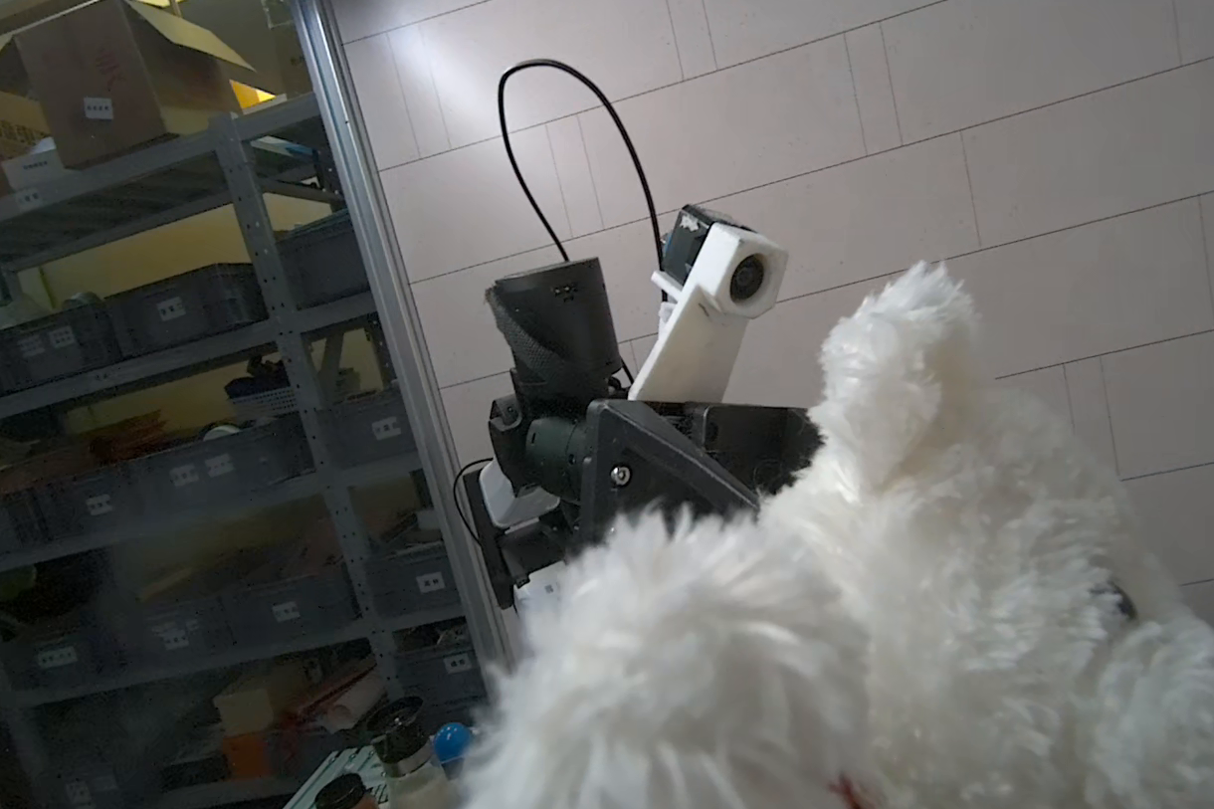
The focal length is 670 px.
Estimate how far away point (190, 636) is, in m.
2.156
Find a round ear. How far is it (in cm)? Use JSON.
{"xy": [899, 354], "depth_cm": 11.1}
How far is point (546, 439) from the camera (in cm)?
38.1
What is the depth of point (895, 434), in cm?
10.9
